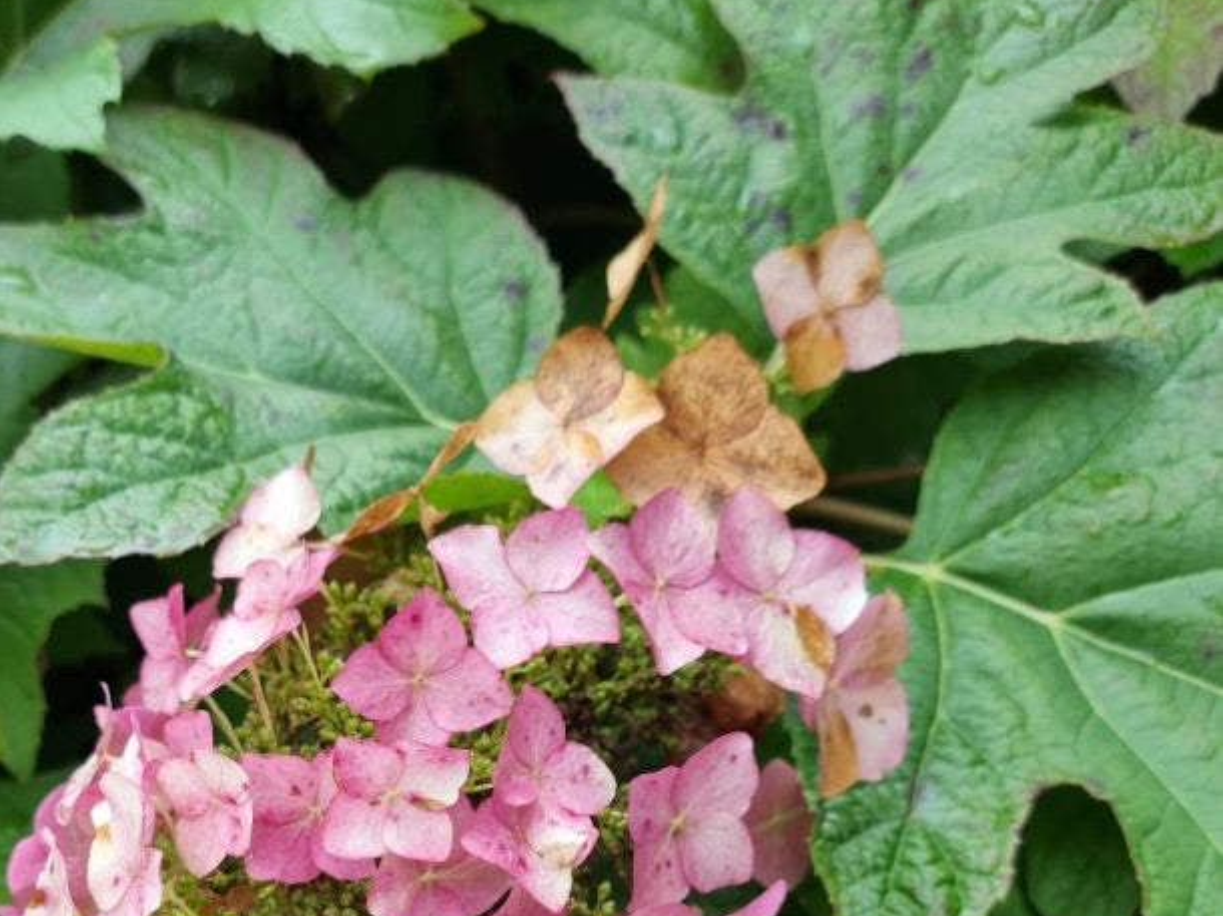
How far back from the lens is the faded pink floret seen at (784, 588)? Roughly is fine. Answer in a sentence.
From where the picture was taken, the faded pink floret seen at (784, 588) is about 48 centimetres away.

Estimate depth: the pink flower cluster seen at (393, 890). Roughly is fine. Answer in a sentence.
In camera coordinates, the pink flower cluster seen at (393, 890) has a depth of 45 centimetres.

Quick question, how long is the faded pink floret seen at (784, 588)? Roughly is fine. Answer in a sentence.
The maximum extent of the faded pink floret seen at (784, 588) is roughly 4 centimetres.

